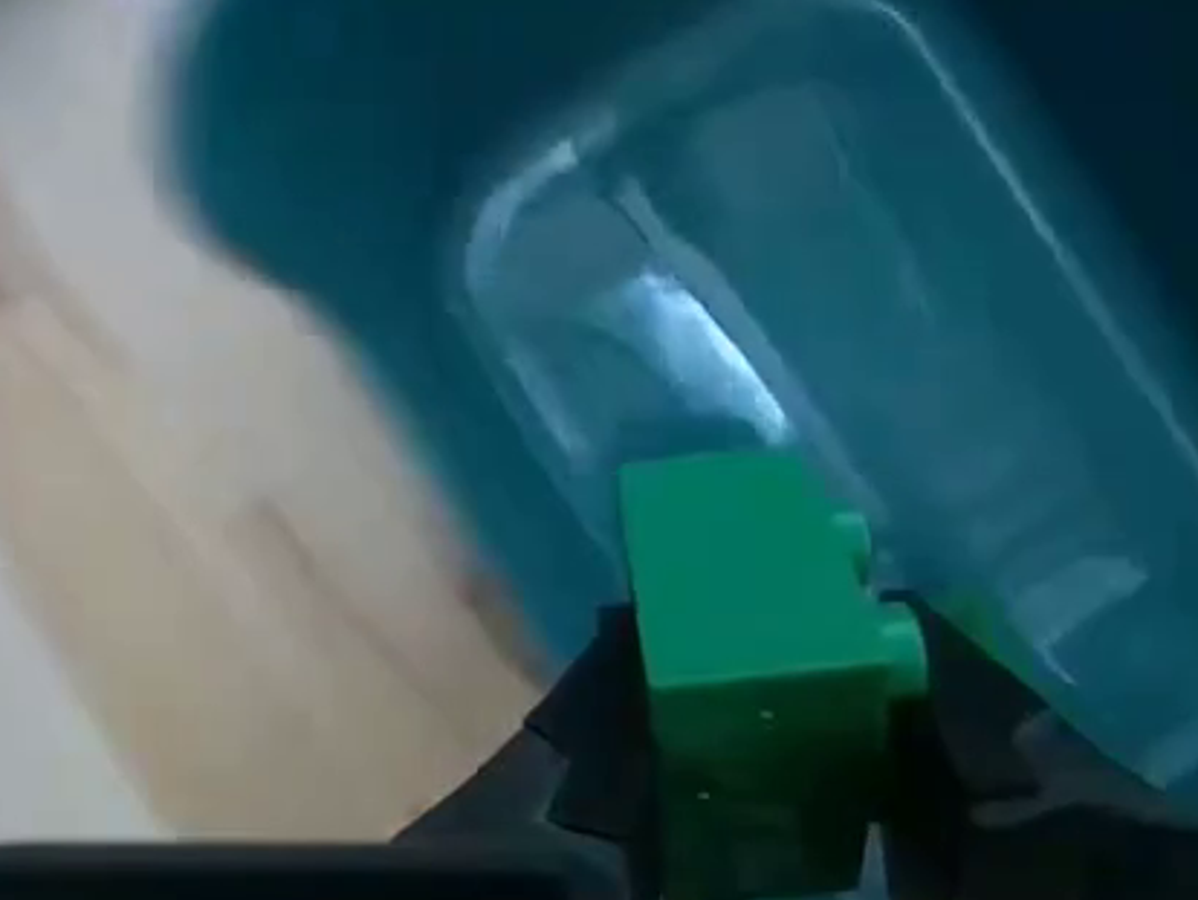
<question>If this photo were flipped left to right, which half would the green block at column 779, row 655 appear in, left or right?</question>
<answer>left</answer>
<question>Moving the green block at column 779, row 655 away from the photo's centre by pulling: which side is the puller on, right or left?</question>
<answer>right</answer>
